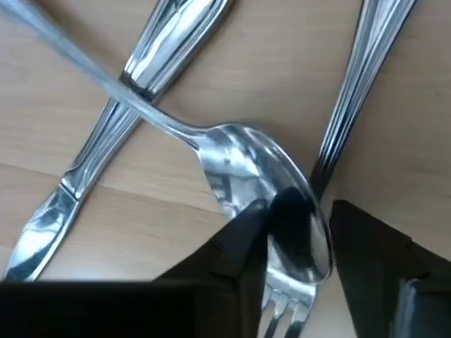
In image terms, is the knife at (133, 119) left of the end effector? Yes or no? Yes.
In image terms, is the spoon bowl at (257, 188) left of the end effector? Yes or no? Yes.
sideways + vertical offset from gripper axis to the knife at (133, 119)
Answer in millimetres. 61 millimetres to the left, then 28 millimetres up.
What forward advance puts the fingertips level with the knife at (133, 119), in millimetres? 20 millimetres.
